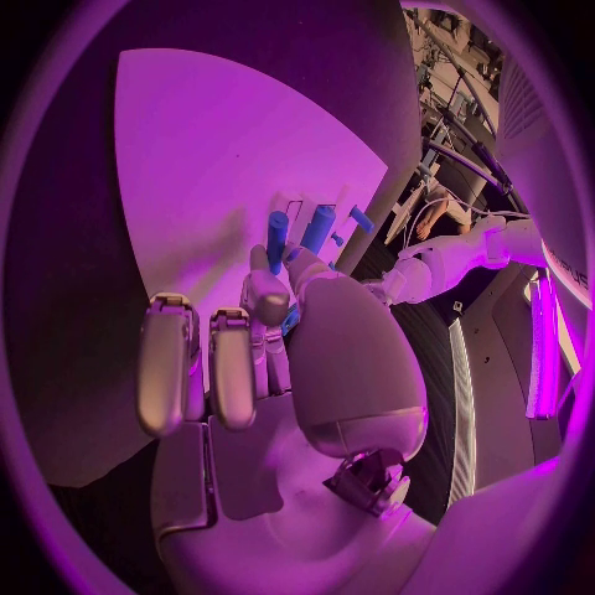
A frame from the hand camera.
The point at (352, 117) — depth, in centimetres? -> 12.2
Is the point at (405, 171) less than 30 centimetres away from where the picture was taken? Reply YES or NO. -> NO
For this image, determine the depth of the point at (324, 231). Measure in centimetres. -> 16.3
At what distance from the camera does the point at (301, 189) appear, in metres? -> 0.145
